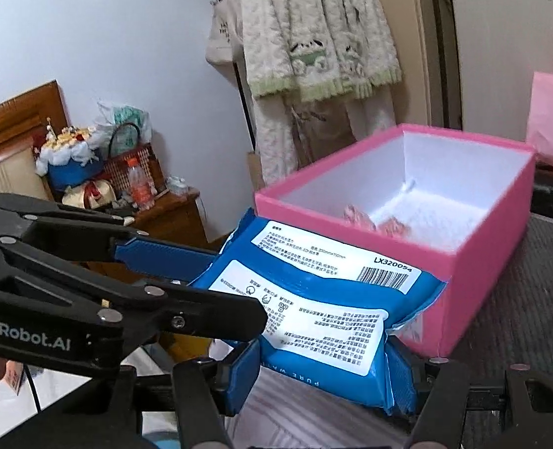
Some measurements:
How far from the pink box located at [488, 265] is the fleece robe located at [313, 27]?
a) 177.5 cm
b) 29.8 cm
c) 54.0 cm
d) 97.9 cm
d) 97.9 cm
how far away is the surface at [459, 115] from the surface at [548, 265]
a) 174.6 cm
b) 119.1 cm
b) 119.1 cm
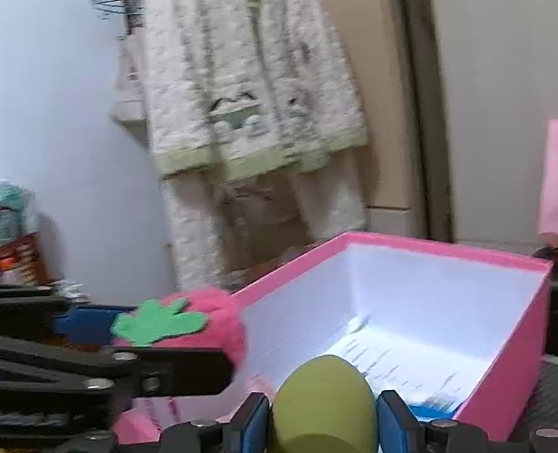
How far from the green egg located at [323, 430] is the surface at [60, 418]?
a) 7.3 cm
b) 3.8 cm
a) 7.3 cm
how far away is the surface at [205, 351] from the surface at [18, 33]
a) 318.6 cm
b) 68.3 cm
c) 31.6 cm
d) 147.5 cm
d) 147.5 cm
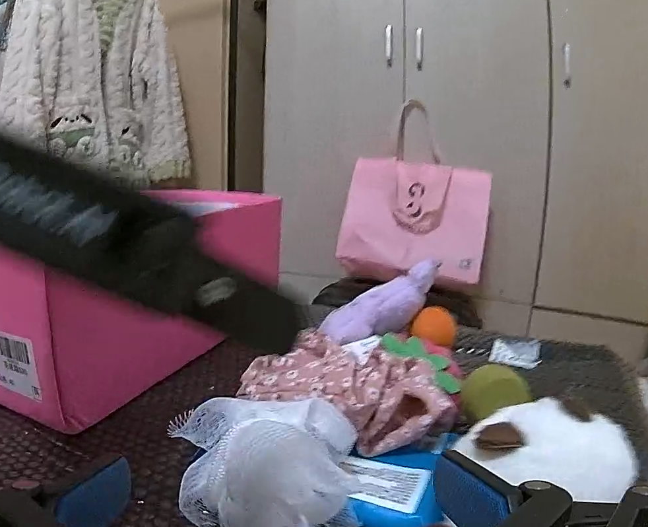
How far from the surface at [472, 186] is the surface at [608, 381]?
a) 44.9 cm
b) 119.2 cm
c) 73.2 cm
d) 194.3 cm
c) 73.2 cm
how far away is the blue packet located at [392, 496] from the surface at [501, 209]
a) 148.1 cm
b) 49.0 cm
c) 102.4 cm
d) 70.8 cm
c) 102.4 cm
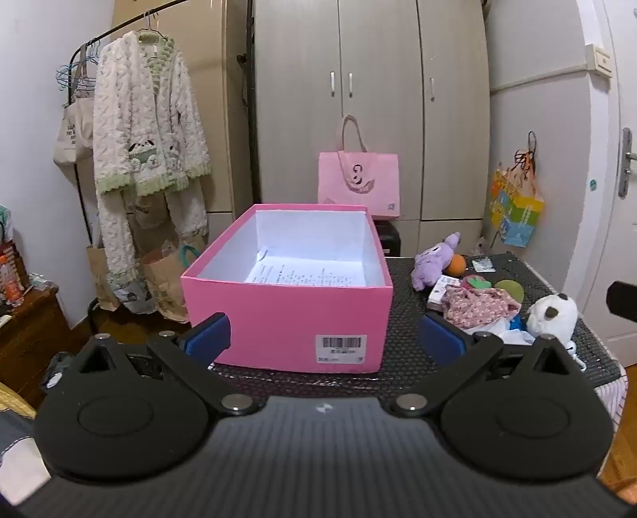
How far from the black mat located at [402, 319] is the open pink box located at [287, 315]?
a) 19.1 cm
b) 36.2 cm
a) 19.1 cm
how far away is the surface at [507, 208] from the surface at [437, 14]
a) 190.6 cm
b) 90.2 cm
b) 90.2 cm
